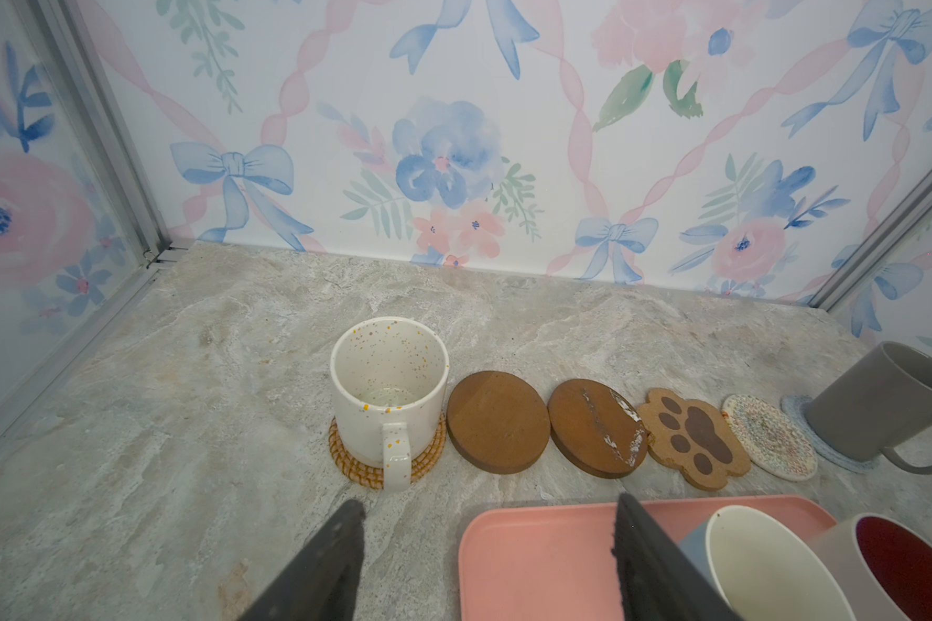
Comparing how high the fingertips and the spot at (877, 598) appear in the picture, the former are higher.
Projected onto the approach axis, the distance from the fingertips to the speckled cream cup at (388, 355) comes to 211 mm.
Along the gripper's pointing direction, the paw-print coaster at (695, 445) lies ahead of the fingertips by 222 mm.
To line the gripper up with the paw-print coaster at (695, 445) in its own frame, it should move 233 mm right and 210 mm down.
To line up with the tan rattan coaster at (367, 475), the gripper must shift left.
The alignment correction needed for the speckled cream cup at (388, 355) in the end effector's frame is 89 mm left and 92 mm down.
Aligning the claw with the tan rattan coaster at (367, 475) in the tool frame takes 100 mm left and 164 mm down.
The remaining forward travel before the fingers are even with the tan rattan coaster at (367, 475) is 147 mm.
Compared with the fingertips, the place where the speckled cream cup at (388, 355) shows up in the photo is higher.
